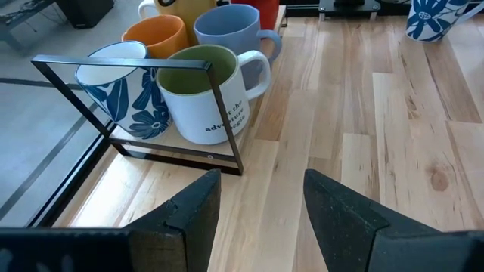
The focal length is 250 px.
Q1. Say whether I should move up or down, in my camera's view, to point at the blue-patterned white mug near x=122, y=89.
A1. up

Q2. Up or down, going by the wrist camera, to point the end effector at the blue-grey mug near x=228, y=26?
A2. up

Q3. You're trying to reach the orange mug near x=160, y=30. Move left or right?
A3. left

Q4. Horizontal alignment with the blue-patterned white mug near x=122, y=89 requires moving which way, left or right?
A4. left

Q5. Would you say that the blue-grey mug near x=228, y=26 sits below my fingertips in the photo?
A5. no

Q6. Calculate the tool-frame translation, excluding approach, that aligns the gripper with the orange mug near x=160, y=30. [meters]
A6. left: 0.134, then up: 0.083

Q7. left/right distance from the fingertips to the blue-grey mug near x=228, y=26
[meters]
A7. left: 0.034

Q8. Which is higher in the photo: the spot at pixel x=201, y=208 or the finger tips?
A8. the finger tips

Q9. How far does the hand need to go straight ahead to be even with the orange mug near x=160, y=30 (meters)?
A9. 0.296

